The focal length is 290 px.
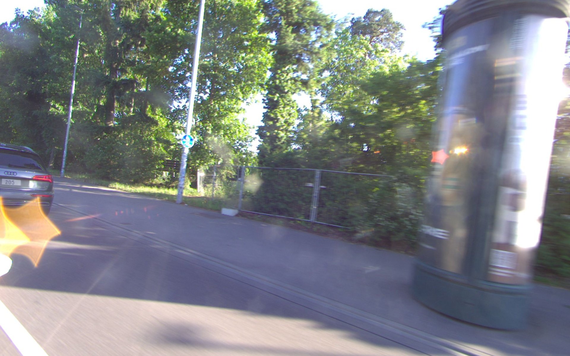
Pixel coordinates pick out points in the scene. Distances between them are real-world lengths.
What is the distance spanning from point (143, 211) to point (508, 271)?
34.8 ft

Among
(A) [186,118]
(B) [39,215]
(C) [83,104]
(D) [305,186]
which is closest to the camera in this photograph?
(B) [39,215]

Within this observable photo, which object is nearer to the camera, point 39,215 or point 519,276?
point 519,276

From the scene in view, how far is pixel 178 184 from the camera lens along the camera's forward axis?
912 inches

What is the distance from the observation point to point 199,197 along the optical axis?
1657 cm

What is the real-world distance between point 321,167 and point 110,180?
1779 centimetres

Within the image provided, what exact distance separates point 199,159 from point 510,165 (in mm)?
15669

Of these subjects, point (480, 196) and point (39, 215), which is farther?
point (39, 215)

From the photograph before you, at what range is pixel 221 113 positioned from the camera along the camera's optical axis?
18920 millimetres

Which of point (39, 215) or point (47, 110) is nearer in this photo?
point (39, 215)

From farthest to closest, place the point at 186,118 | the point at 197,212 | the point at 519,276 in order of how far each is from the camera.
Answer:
1. the point at 186,118
2. the point at 197,212
3. the point at 519,276

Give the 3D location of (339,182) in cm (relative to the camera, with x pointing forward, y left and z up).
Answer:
(1024, -187, 14)

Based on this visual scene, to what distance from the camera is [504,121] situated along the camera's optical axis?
12.7ft

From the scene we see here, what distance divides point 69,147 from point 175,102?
14.6m

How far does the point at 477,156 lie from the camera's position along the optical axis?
3.94 m

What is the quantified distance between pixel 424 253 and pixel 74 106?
1219 inches

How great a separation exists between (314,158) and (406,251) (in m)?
4.83

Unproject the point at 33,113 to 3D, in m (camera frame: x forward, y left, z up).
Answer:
(27.19, 23.51, 6.52)

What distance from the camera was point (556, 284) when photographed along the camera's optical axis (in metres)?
6.74

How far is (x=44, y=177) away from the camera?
20.2 ft

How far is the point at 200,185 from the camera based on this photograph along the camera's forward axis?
64.4ft

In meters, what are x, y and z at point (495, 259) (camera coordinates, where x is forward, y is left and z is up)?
(3.84, -2.75, -0.93)

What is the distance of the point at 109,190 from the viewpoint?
1717 cm
